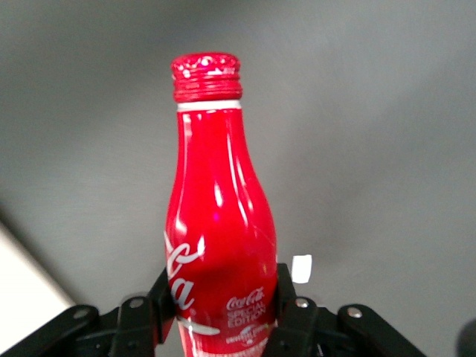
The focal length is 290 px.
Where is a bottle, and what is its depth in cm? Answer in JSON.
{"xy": [219, 233], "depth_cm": 10.7}
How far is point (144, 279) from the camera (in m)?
0.282
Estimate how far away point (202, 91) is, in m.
0.103
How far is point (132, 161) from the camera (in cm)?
26.2
